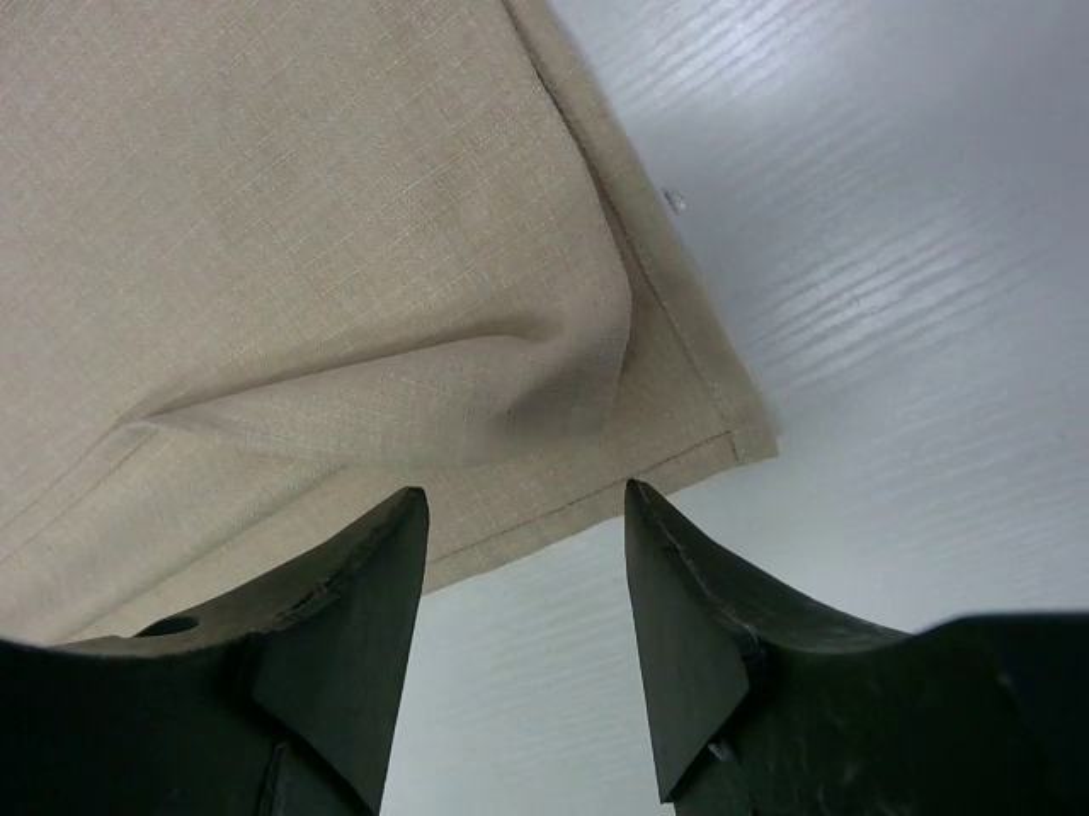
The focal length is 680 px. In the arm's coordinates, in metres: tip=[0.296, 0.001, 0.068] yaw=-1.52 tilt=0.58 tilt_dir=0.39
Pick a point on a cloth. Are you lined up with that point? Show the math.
Cloth: pixel (337, 254)
Going straight down, the gripper lands at: (558, 440)
Gap right in the image ≈ -0.063 m
Gap up in the image ≈ 0.049 m
Image right, in the arm's axes = (cos(yaw), sin(yaw)) = (cos(-1.52), sin(-1.52)) = (0.051, -0.999)
Image up, in the arm's axes = (-sin(yaw), cos(yaw)) = (0.999, 0.051)
Move = gap right * image right + gap up * image up = -0.063 * (0.051, -0.999) + 0.049 * (0.999, 0.051) = (0.046, 0.065) m
New position = tip + move = (0.296, 0.001) + (0.046, 0.065) = (0.342, 0.066) m
Distance to move = sqrt(0.046^2 + 0.065^2) = 0.080 m
Lined up (within 0.02 m)? 0.080 >= 0.02, so no
